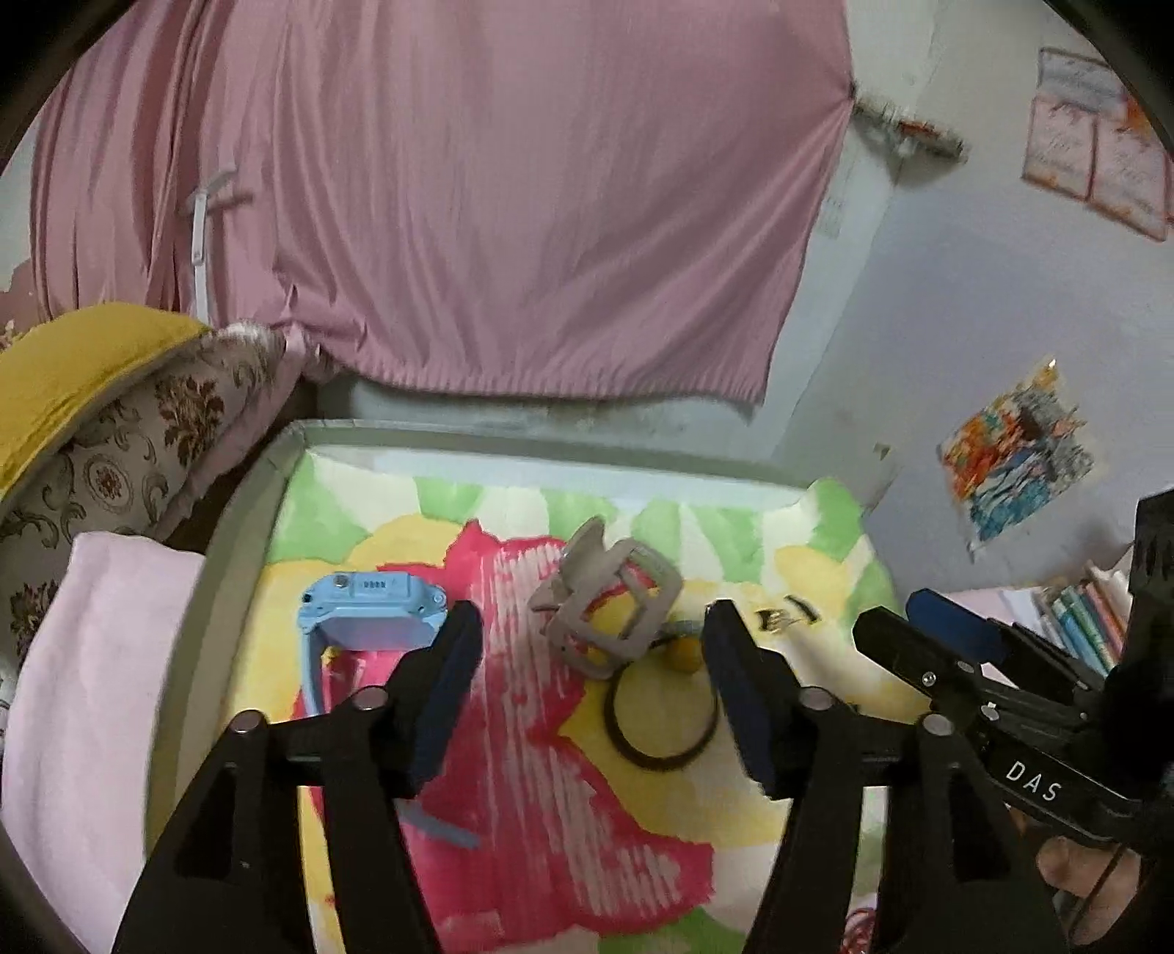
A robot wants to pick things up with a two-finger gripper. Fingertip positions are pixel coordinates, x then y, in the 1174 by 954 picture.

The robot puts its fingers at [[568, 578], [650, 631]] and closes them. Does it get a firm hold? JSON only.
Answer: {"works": false, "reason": "too_narrow"}

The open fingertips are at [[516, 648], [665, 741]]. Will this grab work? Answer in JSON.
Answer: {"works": false, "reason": "slips"}

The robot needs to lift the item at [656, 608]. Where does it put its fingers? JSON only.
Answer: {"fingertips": [[541, 563], [678, 645]]}

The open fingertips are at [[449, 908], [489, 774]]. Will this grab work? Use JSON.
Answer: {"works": true}

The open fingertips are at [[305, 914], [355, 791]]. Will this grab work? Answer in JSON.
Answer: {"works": false, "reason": "misses"}

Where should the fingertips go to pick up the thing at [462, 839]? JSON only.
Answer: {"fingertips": [[426, 867], [457, 798]]}

